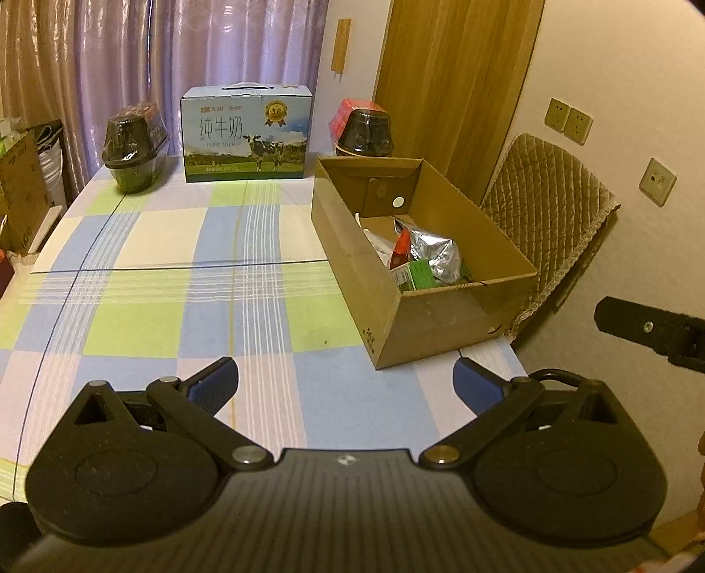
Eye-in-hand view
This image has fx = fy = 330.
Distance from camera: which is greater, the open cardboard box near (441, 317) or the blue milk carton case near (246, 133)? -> blue milk carton case
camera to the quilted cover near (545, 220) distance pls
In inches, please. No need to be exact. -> 31
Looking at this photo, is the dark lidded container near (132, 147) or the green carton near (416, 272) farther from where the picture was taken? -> dark lidded container
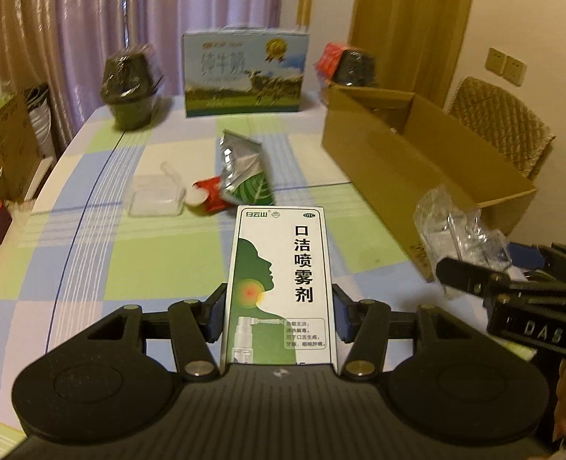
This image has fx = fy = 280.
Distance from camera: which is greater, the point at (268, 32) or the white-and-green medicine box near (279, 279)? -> point at (268, 32)
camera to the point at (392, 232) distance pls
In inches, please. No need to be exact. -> 15
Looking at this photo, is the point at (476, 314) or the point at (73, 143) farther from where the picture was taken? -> point at (73, 143)
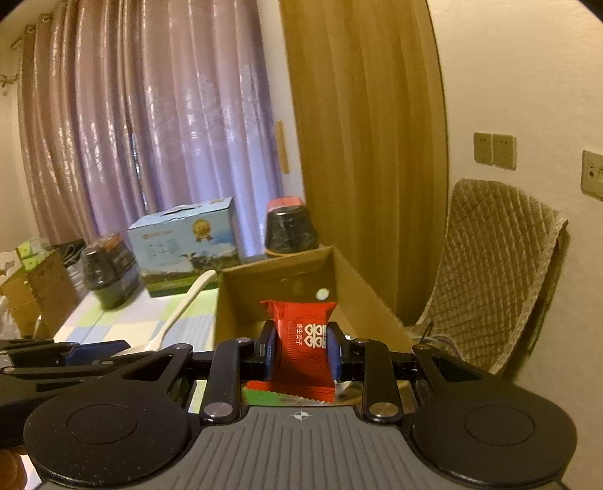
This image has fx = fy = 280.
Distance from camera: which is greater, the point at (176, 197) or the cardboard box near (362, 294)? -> point at (176, 197)
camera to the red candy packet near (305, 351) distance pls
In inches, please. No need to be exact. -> 5
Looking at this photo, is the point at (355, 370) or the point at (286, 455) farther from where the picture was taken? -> point at (355, 370)
